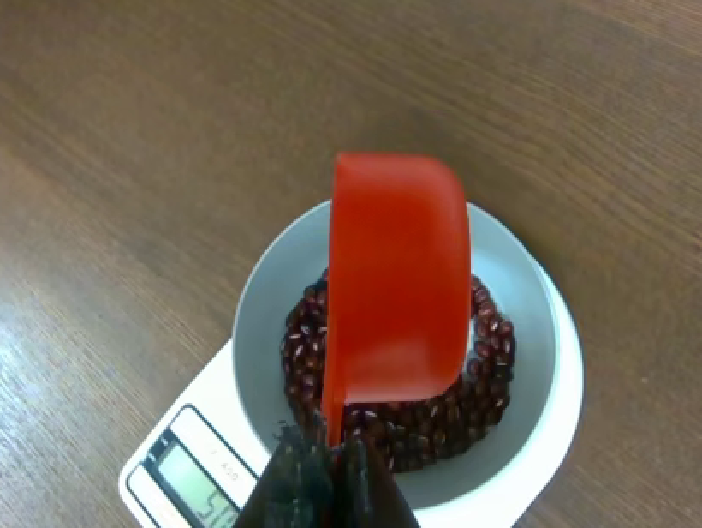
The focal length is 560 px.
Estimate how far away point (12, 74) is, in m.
0.42
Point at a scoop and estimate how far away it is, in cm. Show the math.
Location: (399, 225)
Edges: (394, 399), (405, 156)
Size in the image = √((405 − 394)² + (399 − 156)²) = 243 px
Actual size ≈ 4.8 cm
Depth = focal length × actual size / size in the image = 560 × 4.8 / 243 = 11.1 cm
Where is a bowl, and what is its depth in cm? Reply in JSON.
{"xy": [293, 261], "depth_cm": 23.5}
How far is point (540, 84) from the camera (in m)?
0.32
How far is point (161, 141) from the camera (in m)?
0.36
